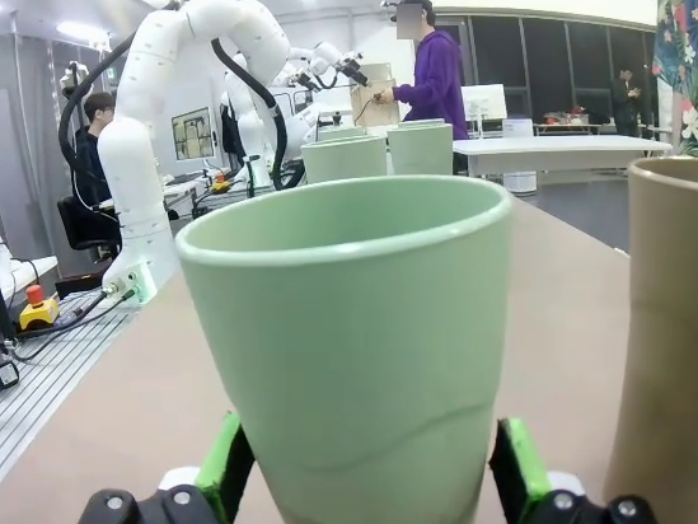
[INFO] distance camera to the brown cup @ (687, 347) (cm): 12.4
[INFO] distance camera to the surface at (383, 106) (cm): 248.5
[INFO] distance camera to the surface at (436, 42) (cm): 217.5
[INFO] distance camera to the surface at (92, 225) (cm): 268.2
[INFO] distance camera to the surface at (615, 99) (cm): 499.0
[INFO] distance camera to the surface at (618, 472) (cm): 17.1
